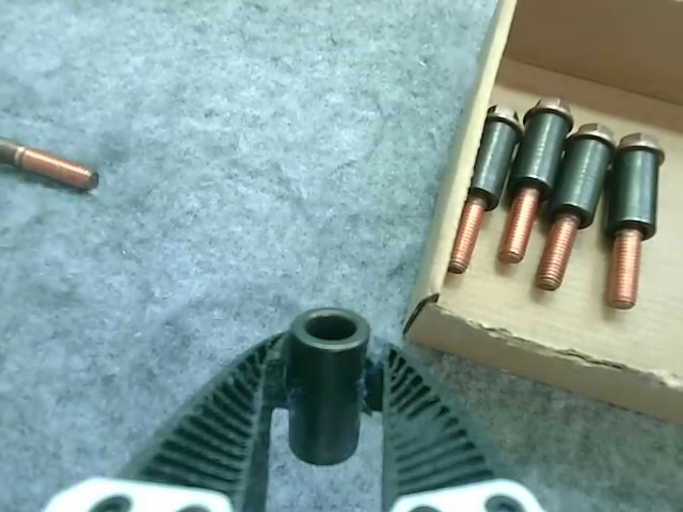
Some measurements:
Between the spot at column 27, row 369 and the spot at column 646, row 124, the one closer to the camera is the spot at column 27, row 369.
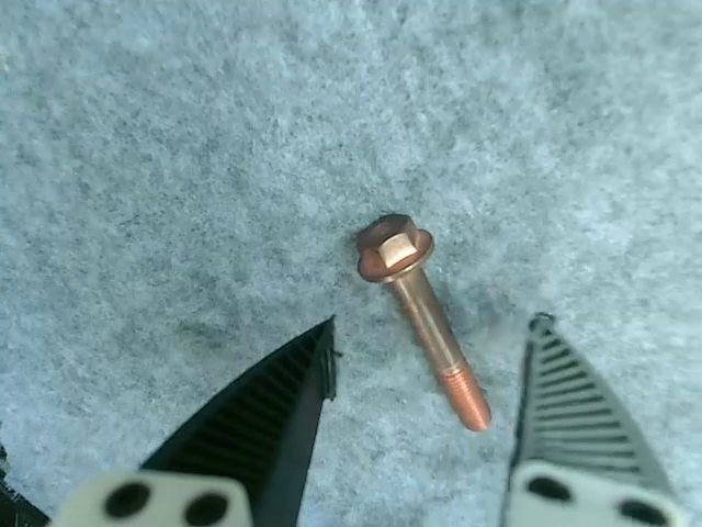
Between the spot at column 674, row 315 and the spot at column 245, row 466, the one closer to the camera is the spot at column 245, row 466.
